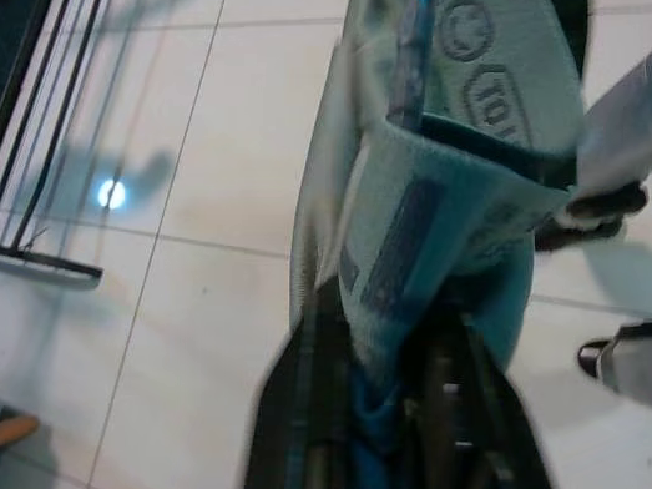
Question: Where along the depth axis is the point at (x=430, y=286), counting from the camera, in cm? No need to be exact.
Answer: 7cm

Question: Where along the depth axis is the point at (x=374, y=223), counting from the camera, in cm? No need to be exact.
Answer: 7cm

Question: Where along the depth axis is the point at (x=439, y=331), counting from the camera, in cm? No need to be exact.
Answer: 8cm

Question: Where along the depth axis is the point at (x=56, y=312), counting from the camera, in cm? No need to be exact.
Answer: 107cm

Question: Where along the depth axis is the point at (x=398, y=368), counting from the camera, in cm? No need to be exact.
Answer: 8cm

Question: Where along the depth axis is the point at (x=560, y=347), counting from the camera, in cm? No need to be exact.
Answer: 77cm

